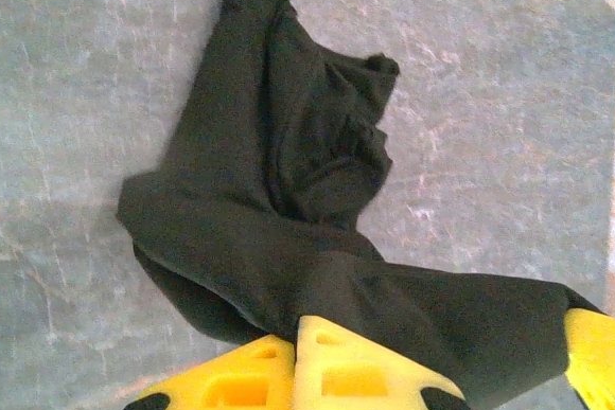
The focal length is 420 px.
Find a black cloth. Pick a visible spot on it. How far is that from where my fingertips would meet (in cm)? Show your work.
Where the fingertips would meet: pixel (295, 342), depth ~ 9.4 cm
Black cloth: pixel (294, 105), depth ~ 27.0 cm
Ahead = object depth - fingertip depth = 27.0 - 9.4 = 17.6 cm
Right of the fingertips ~ 0.1 cm
Down from the fingertips ~ -8.8 cm
Total distance = sqrt(ahead**2 + right**2 + down**2) = sqrt(17.6**2 + 0.1**2 + (-8.8)**2) = 19.7 cm
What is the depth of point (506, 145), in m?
0.440
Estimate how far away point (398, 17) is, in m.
0.367
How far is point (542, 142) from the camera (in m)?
0.477
